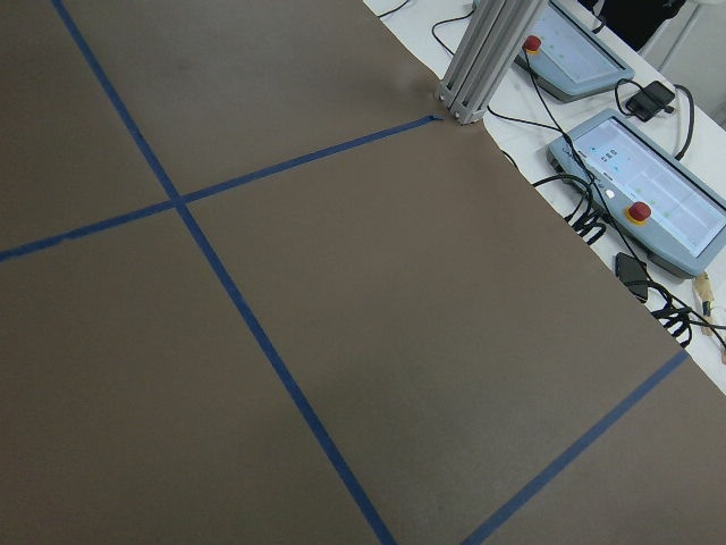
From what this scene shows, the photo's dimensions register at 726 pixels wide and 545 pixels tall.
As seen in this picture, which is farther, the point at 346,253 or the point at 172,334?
the point at 346,253

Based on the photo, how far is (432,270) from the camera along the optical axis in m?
0.546

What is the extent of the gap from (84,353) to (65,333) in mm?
24

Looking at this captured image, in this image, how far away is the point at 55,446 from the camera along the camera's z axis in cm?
37.1

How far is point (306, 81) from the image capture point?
0.651 m

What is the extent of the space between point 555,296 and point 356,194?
0.244 m

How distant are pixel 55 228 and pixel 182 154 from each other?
0.466ft

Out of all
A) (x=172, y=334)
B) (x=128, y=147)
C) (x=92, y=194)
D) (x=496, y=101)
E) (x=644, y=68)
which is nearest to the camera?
(x=172, y=334)

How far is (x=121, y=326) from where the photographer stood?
1.409ft

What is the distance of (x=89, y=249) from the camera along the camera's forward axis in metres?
0.457

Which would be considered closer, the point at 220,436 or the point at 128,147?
the point at 220,436

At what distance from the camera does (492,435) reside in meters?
0.466

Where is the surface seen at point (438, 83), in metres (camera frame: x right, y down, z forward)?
(0.101, -0.256, 0.719)

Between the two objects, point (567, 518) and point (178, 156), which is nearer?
point (567, 518)

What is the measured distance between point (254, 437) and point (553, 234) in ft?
1.357

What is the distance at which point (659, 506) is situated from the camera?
1.550ft

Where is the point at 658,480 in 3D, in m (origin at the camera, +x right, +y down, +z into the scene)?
(0.274, 0.195, 0.486)

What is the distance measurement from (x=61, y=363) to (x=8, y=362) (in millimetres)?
36

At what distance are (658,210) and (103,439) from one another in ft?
2.707

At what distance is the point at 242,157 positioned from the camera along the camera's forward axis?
55.9cm

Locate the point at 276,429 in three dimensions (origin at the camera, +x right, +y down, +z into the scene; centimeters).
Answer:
(-7.0, 12.7, 41.9)

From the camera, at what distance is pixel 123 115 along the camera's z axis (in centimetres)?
54.6

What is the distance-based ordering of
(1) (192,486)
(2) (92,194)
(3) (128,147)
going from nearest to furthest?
(1) (192,486), (2) (92,194), (3) (128,147)
